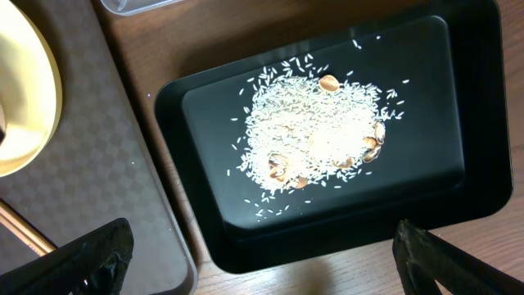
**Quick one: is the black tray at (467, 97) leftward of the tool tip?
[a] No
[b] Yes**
a

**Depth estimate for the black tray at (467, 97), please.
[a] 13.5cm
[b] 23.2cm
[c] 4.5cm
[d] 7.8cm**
b

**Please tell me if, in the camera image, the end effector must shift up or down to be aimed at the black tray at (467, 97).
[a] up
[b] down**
a

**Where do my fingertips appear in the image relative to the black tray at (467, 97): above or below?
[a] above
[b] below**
b

